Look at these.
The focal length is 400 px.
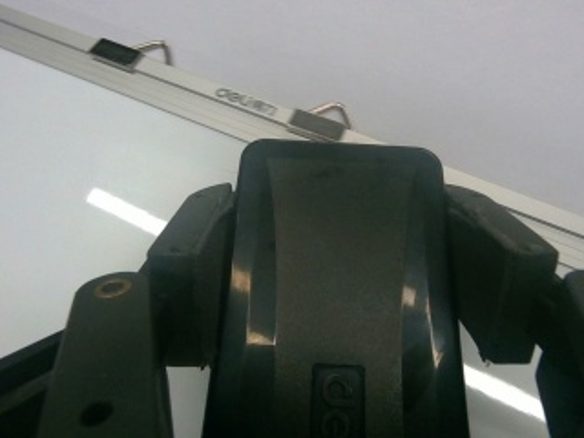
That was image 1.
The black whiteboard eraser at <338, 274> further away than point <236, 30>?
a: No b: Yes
a
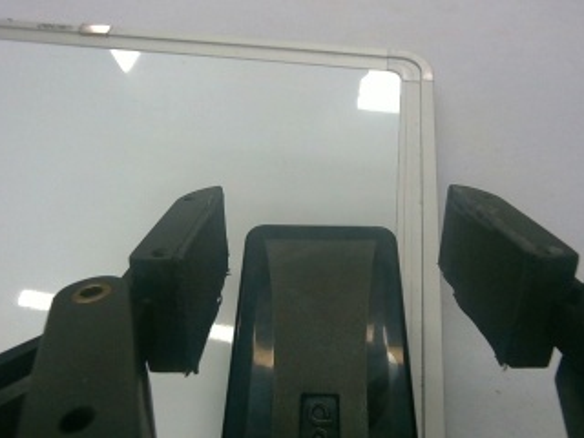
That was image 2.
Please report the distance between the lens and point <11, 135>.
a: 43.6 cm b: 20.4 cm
b
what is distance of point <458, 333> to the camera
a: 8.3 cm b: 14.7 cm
b
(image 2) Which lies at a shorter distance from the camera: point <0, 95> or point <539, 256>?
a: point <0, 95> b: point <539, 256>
b
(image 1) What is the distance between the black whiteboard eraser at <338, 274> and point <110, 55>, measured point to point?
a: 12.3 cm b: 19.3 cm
a
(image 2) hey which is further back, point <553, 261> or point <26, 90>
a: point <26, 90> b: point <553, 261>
a
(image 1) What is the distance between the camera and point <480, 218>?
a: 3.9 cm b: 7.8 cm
b
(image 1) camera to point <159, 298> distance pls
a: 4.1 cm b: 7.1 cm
b
